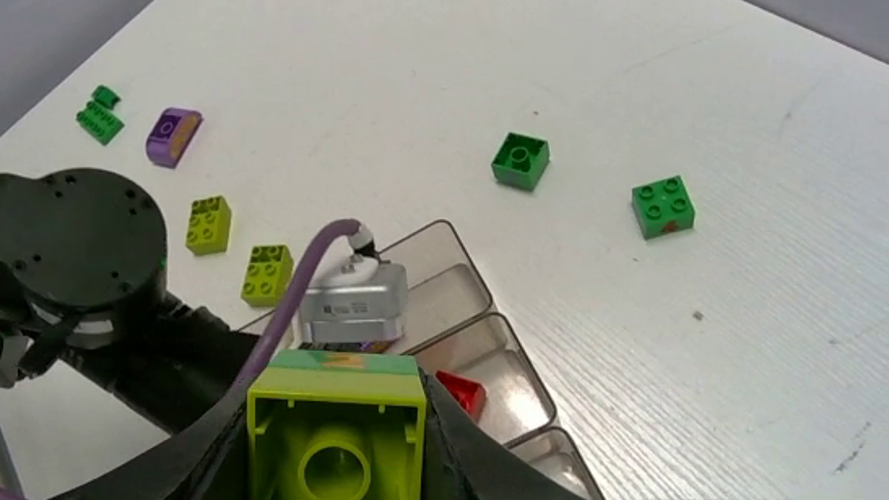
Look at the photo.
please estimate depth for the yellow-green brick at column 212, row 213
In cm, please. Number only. 56.3
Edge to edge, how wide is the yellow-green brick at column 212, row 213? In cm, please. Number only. 3.6
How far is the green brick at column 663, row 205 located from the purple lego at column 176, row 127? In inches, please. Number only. 17.8
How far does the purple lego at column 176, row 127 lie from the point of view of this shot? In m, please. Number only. 0.627
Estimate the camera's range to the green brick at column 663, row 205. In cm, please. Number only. 42.0
